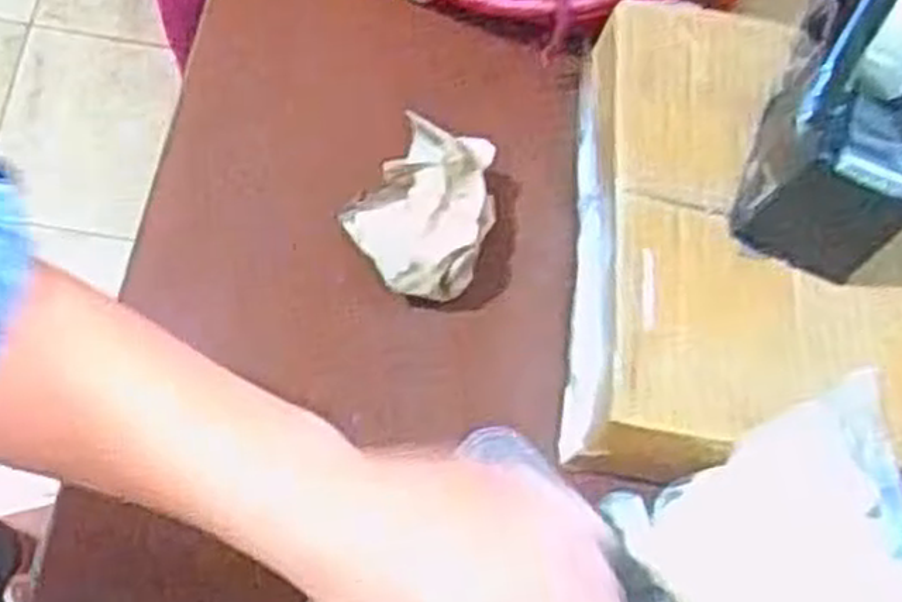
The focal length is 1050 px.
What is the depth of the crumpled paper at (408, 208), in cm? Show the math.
Edges: (450, 132), (390, 292)
Physical size ≈ 8.9 cm
Size in pixels = √((450 - 390)² + (292 - 132)²) = 171 px
Distance from the camera = focal length × physical size / size in pixels = 1050 × 8.9 / 171 = 54.6 cm
